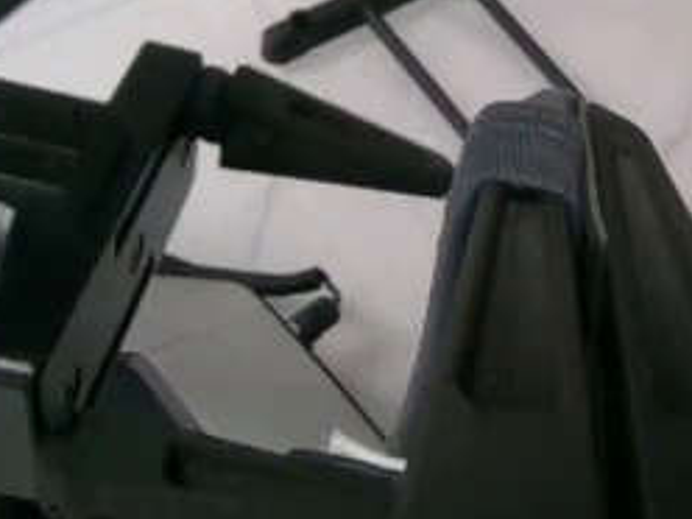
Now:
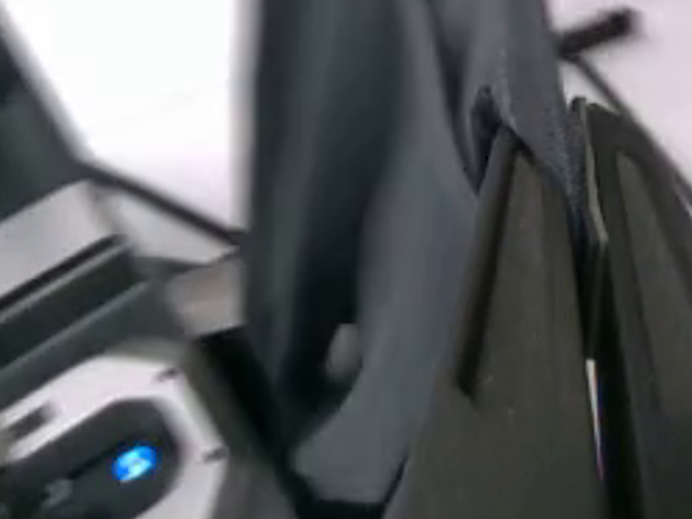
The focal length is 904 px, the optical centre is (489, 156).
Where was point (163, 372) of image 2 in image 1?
out of view
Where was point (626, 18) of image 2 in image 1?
out of view
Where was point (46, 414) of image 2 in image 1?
out of view
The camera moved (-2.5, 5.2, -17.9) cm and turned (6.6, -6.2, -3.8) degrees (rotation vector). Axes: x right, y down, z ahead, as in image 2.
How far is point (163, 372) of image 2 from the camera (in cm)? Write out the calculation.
In image 1: out of view, so can't triangulate
Estimated depth ~ 55.2 cm
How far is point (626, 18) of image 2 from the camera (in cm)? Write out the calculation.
In image 1: out of view, so can't triangulate
Estimated depth ~ 141.8 cm
